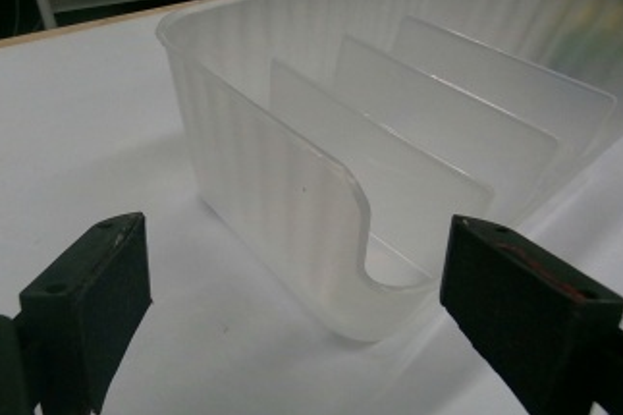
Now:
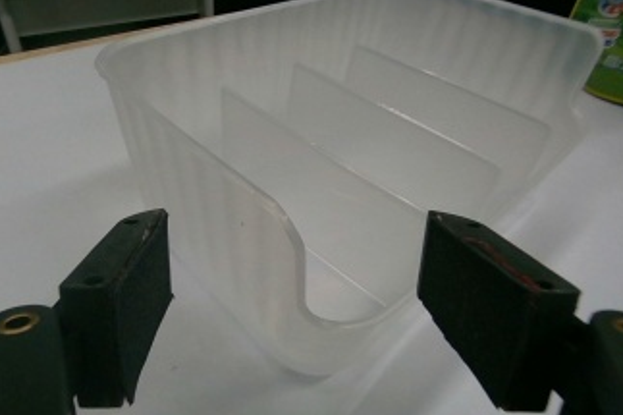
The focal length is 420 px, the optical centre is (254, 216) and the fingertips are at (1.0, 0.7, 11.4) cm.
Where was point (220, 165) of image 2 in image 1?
[286, 129]
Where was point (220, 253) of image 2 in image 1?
[275, 220]
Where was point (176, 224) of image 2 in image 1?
[228, 192]
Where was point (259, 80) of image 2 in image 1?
[307, 51]
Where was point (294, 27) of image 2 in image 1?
out of view
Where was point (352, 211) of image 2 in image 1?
[403, 181]
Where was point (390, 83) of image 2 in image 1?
[439, 55]
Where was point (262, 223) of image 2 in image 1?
[326, 188]
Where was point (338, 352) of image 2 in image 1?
[390, 317]
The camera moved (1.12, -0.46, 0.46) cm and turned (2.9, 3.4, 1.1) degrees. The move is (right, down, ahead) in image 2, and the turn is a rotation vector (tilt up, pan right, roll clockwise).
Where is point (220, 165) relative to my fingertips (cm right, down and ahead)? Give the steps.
In image 1: (286, 129)
Lens distortion: small
With the camera's turn undone = (286, 129) rotated by (-2.9, -3.4, -1.1) degrees = (259, 151)
Disparity in x = 259 - 220 = 39 px
Pixels from centre = 259 - 254 = 5 px
Depth = (focal length * move right - pixels from centre * move ahead) / disparity = (420 * 1.12 - 5 * 0.46) / 39 = (470.4 - 2.3) / 39 = 468.1 / 39 = 12.0 cm
Right of the camera = (x - centre x) * depth / focal length = (220 - 254) * 12.0 / 420 = -1.0 cm
Down from the camera = (y - centre y) * depth / focal length = (165 - 216) * 12.0 / 420 = -1.5 cm
From the fingertips = (right, down, depth) - fingertips = (-1.0, -1.5, 12.0) - (1.0, 0.7, 11.4) = (-2.0, -2.2, 0.6) cm
Between the fingers? no
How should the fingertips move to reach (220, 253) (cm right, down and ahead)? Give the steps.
In image 1: (275, 220)
Lens distortion: small
With the camera's turn undone = (275, 220) rotated by (-2.9, -3.4, -1.1) degrees = (250, 241)
Disparity in x = 250 - 220 = 30 px
Pixels from centre = 250 - 254 = -4 px
Depth = (focal length * move right - pixels from centre * move ahead) / disparity = (420 * 1.12 - (-4) * 0.46) / 30 = (470.4 - (-1.84)) / 30 = 472.24 / 30 = 15.7 cm
Right of the camera = (x - centre x) * depth / focal length = (220 - 254) * 15.7 / 420 = -1.3 cm
Down from the camera = (y - centre y) * depth / focal length = (253 - 216) * 15.7 / 420 = 1.4 cm
From the fingertips = (right, down, depth) - fingertips = (-1.3, 1.4, 15.7) - (1.0, 0.7, 11.4) = (-2.3, 0.7, 4.3) cm
Between the fingers? no
